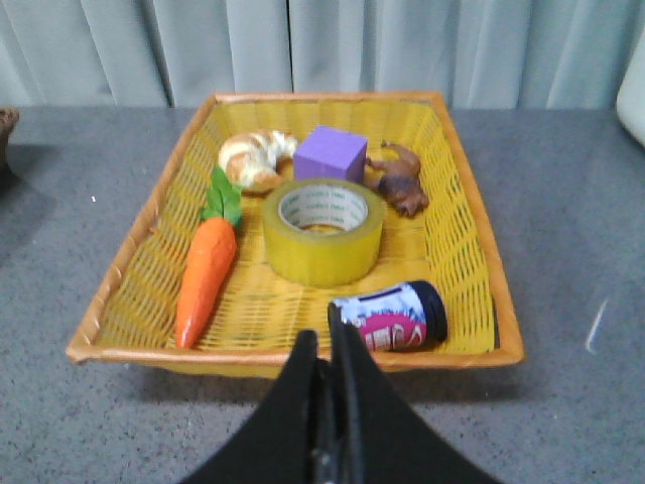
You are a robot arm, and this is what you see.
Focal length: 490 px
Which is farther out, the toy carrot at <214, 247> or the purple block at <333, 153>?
purple block

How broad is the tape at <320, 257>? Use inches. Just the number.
4.0

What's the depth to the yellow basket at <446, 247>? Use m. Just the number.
0.441

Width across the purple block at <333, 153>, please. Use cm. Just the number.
7.3

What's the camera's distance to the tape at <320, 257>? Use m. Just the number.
0.416

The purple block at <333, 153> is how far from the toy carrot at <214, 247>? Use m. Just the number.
0.157

